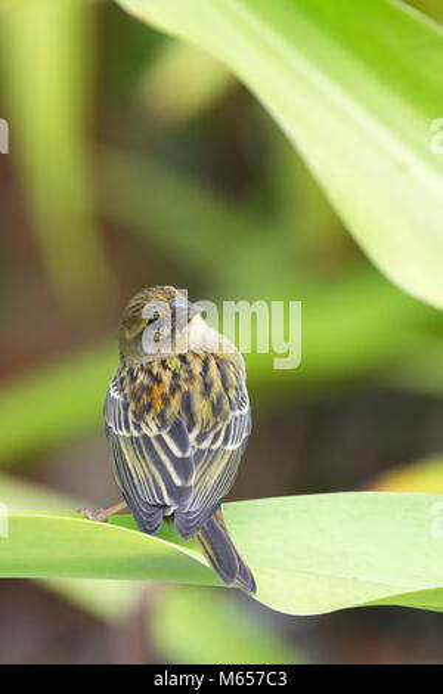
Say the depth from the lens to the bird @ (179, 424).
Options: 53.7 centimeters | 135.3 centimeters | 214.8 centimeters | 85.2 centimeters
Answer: 53.7 centimeters
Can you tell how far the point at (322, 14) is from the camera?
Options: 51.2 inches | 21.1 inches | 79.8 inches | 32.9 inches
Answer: 21.1 inches
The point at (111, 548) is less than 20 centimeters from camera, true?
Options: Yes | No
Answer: No
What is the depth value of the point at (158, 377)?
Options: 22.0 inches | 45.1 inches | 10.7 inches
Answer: 22.0 inches
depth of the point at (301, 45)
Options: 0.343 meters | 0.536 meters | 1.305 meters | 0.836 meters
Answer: 0.536 meters
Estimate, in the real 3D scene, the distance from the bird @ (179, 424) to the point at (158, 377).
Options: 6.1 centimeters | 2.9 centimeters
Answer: 2.9 centimeters
